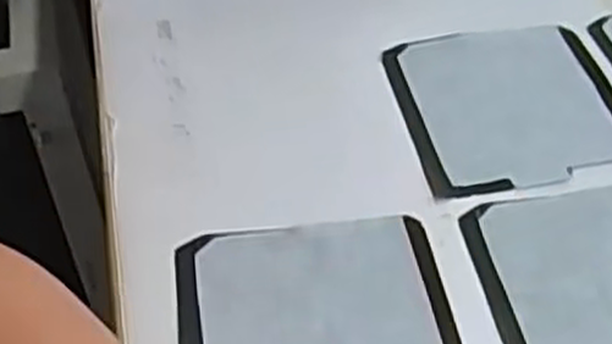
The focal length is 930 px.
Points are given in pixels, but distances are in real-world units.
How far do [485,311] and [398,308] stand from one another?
4.1 centimetres

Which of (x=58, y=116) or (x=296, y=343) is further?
(x=58, y=116)

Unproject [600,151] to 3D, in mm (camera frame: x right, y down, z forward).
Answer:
(162, -11, 504)

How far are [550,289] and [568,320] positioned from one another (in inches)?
0.73

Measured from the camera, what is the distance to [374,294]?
43.7cm

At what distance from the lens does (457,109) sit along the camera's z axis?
535mm

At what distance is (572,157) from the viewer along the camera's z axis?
49.9 cm

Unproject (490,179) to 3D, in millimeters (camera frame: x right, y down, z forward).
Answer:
(99, 4, 493)

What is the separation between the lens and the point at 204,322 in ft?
1.423

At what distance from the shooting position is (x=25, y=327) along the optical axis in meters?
0.329

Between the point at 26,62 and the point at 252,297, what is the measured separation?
40.3cm

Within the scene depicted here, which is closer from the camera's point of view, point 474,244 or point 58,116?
point 474,244

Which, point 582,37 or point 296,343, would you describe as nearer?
point 296,343

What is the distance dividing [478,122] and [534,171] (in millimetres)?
48

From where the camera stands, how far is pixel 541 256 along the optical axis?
454 mm

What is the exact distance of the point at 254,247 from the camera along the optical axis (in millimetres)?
465

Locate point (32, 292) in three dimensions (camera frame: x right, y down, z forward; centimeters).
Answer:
(-10.0, 4.4, 34.2)

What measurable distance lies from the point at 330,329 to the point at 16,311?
14.9 cm

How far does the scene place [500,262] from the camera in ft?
1.484

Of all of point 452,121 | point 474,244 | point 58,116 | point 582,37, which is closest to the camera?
point 474,244

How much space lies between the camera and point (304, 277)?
45.1cm

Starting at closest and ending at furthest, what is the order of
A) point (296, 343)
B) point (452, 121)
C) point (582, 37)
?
point (296, 343), point (452, 121), point (582, 37)

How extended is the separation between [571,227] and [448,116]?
102 mm
